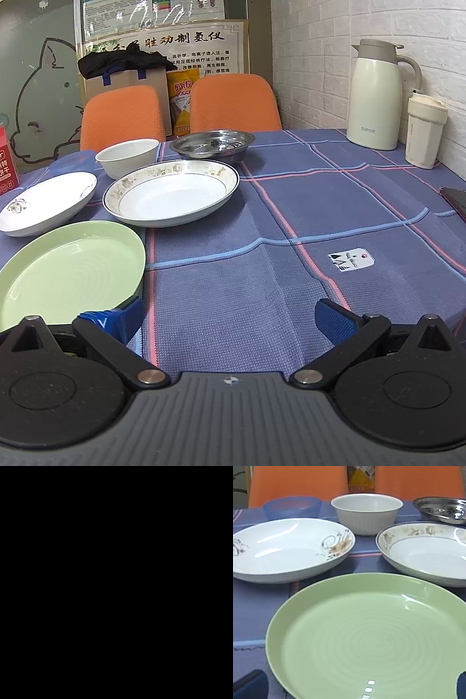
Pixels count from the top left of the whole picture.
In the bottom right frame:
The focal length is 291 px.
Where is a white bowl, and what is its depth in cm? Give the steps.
Pixel: (367, 513)
Opposite edges: (336, 514), (396, 514)
Size in pixels = 396 - 336 = 60 px
Actual size ~ 9.0 cm
Depth = focal length * actual size / size in pixels = 291 * 9.0 / 60 = 43.6 cm
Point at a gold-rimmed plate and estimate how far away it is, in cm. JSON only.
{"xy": [444, 554], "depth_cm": 38.4}
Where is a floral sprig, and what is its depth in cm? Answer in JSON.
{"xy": [335, 546], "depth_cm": 38.0}
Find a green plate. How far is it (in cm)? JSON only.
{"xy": [378, 648], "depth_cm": 23.5}
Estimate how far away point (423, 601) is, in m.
0.284
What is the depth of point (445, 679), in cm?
20.7
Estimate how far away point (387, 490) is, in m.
0.996
